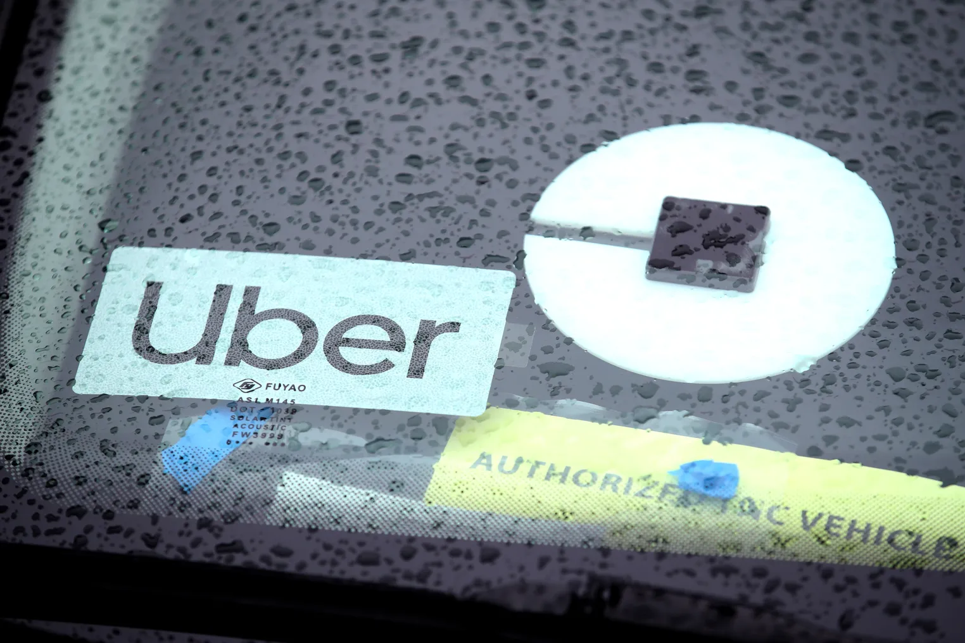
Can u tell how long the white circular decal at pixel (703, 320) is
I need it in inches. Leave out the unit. 4.9
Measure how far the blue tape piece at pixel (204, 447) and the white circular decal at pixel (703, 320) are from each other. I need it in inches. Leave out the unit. 6.8
